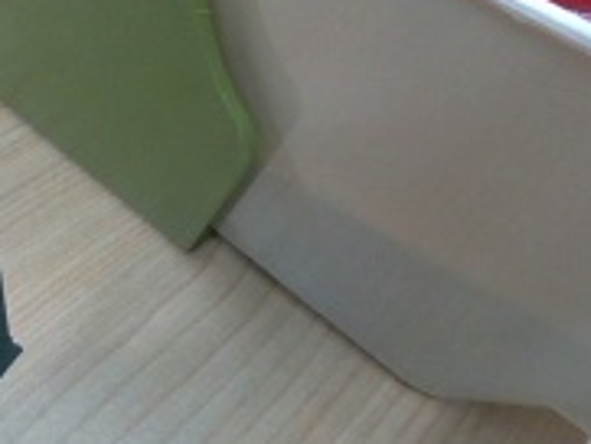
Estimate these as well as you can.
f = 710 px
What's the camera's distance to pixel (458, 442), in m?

0.163

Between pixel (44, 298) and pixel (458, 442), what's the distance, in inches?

4.3

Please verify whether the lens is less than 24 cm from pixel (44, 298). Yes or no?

yes

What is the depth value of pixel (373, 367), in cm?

17.2

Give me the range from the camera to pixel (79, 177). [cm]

20.6

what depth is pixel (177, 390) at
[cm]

17.0

